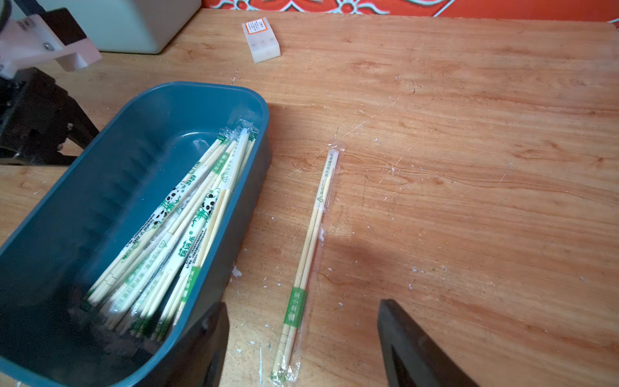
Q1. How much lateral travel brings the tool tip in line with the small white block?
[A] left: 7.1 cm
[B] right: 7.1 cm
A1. [A] left: 7.1 cm

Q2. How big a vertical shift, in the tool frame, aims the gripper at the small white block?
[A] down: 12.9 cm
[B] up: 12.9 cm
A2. [B] up: 12.9 cm

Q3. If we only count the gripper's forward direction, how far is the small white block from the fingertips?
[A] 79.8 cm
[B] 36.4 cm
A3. [B] 36.4 cm

